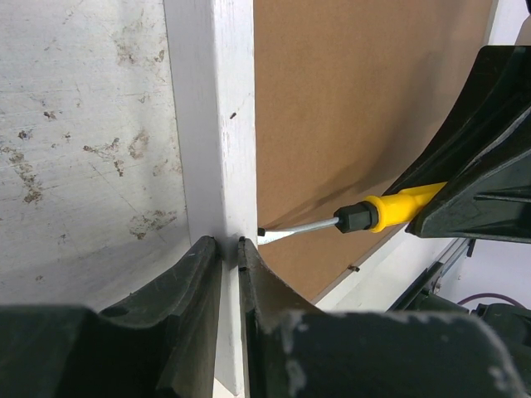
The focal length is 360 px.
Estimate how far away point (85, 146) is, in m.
0.117
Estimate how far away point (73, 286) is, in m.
0.129
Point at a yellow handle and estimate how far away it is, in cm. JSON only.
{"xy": [398, 206], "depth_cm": 19.1}
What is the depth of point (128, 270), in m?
0.144
